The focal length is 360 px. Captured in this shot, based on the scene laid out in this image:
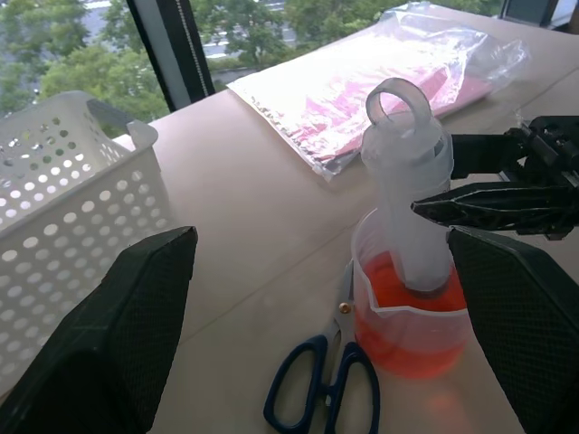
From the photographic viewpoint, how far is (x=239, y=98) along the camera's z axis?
60.2 centimetres

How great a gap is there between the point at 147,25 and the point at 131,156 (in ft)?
2.126

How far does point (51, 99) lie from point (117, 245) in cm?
17.5

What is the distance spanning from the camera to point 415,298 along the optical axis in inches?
9.02

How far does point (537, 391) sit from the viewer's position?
2.51 inches

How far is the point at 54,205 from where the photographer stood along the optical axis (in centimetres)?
23.2

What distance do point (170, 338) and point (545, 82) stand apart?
60.8 cm

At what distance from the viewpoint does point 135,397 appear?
0.062m

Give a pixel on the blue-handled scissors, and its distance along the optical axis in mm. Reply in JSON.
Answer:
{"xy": [326, 384], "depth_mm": 249}

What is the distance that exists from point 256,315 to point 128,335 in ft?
0.823

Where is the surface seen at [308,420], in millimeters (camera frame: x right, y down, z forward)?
(12, 133, 234)

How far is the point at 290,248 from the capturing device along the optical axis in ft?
1.170

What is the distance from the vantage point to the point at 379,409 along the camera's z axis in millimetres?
237

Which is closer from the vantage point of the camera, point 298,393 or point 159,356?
point 159,356

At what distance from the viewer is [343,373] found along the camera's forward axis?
0.252 meters

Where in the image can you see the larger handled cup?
(411, 316)

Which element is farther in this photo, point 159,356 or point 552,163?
point 552,163

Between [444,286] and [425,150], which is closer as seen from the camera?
[425,150]

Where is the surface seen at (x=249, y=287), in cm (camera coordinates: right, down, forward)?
(-3.7, 6.3, 32.7)
